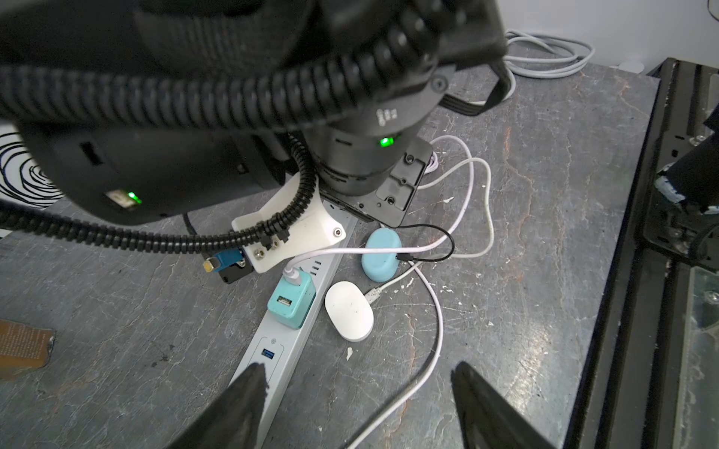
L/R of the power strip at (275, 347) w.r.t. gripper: left
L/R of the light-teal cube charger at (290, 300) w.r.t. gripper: left
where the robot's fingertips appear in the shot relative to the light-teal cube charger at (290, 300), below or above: below
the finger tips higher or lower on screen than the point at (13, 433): higher
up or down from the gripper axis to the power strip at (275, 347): down
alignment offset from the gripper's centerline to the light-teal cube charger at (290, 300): left by 5.7 centimetres, down by 6.1 centimetres
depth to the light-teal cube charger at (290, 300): 21.5 centimetres
